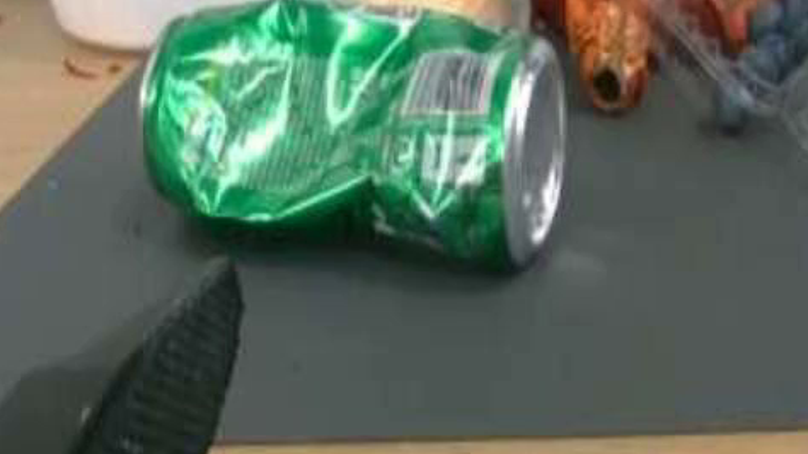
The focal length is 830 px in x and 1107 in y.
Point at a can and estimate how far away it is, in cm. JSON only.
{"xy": [358, 127], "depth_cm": 27.6}
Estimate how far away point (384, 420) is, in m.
0.219
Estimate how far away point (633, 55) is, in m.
0.362
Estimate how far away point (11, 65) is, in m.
0.448
